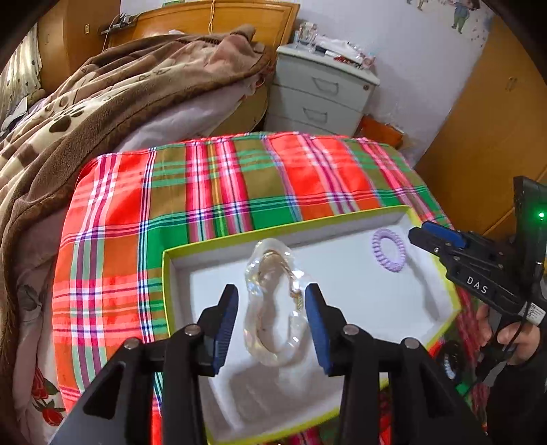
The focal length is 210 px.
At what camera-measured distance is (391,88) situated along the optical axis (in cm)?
85.3

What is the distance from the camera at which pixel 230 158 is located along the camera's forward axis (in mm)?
250

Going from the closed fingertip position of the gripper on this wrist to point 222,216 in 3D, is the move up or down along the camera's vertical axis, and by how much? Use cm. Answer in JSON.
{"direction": "up", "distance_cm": 5.4}

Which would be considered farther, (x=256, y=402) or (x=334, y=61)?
(x=334, y=61)

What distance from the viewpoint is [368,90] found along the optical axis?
603 mm

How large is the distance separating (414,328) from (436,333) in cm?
2.8

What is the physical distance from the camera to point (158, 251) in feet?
0.580

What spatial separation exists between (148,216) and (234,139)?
0.163 m

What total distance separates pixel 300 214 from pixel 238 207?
2.65 inches

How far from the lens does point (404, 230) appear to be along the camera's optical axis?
0.241m

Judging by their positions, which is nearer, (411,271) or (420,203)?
(411,271)

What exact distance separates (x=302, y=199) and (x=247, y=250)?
0.312 feet

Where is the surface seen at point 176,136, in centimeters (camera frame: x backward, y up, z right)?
(-37.7, 20.8, -19.9)

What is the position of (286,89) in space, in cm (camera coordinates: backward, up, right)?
(-69.1, 58.2, 6.3)

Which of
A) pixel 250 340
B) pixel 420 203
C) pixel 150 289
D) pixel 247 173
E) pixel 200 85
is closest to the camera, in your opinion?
pixel 250 340

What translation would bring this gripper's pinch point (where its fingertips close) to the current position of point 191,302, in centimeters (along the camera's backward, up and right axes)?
(-3.0, -2.1, -6.5)

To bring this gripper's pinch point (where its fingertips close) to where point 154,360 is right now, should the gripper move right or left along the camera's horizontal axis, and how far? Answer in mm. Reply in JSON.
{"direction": "left", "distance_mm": 47}

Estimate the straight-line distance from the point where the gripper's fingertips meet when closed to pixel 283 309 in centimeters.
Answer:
4.9

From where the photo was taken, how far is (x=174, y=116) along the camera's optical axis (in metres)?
0.361

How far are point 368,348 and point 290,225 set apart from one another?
0.416 feet

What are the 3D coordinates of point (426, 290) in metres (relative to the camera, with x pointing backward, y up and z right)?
(-0.202, -0.068, 0.193)

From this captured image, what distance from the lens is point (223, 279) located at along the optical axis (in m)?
0.175

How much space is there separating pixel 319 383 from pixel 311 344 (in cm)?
3.7

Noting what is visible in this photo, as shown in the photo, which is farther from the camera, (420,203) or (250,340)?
(420,203)

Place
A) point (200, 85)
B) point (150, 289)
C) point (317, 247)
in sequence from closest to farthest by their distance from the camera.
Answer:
point (150, 289)
point (317, 247)
point (200, 85)

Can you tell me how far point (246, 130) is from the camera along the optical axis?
71.4cm

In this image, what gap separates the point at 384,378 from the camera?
0.141 metres
